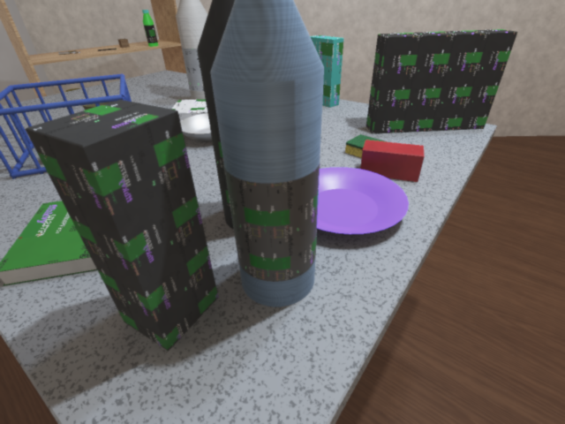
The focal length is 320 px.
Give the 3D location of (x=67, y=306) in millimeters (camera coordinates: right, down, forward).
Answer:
(-241, 105, 353)

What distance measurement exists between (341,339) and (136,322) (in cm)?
20.2

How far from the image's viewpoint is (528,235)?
6.005ft

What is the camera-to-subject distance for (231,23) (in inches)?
8.48

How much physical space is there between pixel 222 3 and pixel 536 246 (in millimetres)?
2100

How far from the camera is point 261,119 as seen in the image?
0.738 ft

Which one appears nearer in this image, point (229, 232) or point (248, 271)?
point (248, 271)

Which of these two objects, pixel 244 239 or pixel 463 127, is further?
pixel 463 127

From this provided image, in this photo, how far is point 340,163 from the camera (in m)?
0.620

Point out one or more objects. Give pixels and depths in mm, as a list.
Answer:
- plate (358,201): 501 mm
- box (436,79): 678 mm
- block (393,160): 545 mm

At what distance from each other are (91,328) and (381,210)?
39.8cm

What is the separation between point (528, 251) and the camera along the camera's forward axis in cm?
172.2

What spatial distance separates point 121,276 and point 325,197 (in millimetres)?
333

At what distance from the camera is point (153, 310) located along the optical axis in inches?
10.65

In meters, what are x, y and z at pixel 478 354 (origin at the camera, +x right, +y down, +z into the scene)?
(0.779, 0.566, 1.250)

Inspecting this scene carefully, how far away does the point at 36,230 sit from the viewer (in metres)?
0.429

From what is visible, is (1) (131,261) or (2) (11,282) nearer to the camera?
(1) (131,261)

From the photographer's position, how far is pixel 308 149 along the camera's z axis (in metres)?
0.252
